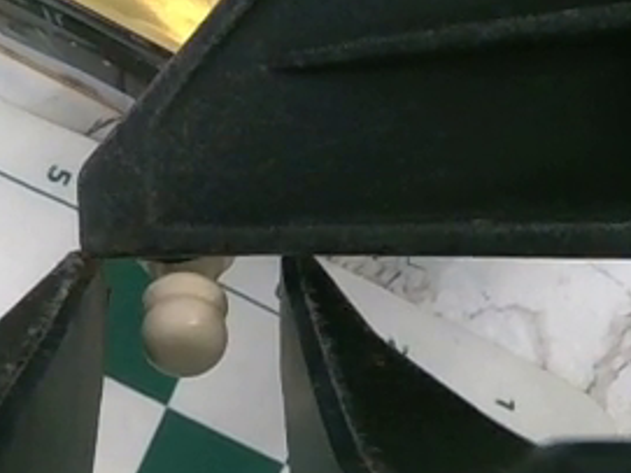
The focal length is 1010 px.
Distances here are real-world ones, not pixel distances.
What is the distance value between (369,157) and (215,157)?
20 millimetres

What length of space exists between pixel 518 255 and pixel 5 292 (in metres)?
0.197

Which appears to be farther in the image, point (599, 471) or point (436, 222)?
point (436, 222)

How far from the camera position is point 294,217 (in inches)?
4.84

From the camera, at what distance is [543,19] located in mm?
105

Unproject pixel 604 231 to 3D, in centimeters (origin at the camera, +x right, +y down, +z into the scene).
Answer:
(2.8, -0.1, 10.2)

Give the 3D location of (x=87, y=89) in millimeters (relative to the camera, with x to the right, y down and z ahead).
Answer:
(-66, -43, 286)

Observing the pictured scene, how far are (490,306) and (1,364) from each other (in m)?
0.234

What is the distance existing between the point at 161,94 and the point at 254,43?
0.014 m

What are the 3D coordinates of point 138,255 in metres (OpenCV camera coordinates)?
(-0.023, 0.002, 0.131)

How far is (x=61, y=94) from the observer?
0.286 meters

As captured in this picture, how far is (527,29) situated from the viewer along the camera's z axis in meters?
0.106

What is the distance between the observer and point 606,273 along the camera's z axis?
0.329 m

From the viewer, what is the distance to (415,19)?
116mm

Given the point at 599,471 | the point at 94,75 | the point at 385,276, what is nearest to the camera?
the point at 599,471

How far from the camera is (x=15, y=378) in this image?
9.4cm

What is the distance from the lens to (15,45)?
27.4 centimetres

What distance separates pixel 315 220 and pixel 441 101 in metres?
0.021

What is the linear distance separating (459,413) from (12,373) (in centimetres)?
4.2

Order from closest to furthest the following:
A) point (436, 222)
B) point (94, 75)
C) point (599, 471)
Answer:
1. point (599, 471)
2. point (436, 222)
3. point (94, 75)

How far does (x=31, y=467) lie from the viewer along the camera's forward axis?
0.288 ft

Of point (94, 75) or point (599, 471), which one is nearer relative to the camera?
point (599, 471)
